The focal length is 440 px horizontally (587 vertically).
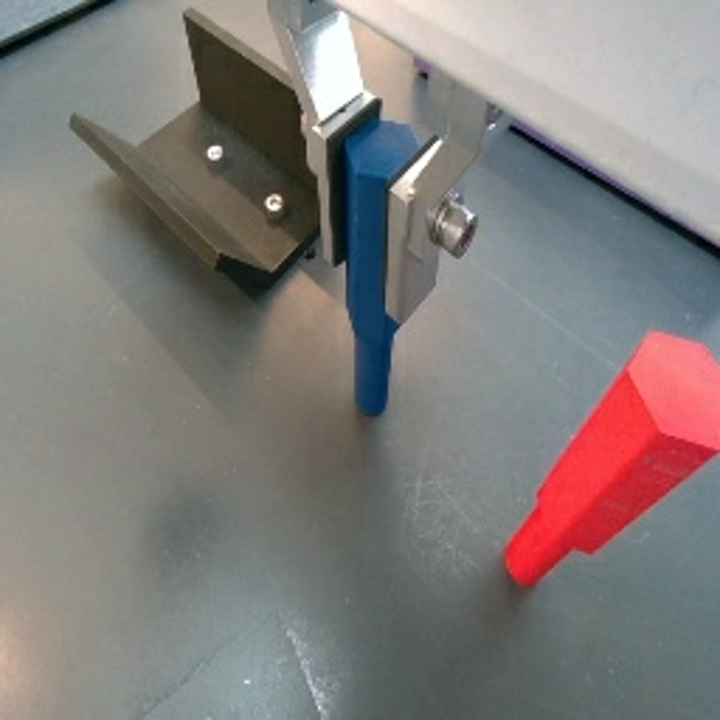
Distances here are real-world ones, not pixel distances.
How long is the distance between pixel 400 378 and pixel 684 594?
129mm

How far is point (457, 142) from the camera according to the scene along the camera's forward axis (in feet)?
0.337

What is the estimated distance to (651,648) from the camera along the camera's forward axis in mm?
161

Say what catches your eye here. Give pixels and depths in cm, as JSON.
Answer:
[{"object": "dark fixture", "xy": [220, 156], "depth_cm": 25.7}]

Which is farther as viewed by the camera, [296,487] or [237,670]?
[296,487]

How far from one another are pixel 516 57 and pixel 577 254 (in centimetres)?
20.3

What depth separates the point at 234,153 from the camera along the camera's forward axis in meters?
0.267

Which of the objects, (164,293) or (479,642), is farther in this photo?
(164,293)

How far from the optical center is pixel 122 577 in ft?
0.550

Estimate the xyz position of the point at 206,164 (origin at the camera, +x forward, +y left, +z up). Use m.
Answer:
(0.262, 0.087, 0.088)

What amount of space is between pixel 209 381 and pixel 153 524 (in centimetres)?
5.3

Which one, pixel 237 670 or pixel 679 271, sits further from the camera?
pixel 679 271

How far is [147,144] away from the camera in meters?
0.268

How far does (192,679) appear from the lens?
15.4 cm

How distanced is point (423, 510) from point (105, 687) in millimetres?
126

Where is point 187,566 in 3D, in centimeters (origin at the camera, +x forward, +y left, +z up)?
(17.0, 6.4, -6.1)

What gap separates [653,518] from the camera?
0.182 metres

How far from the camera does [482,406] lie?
7.99 inches
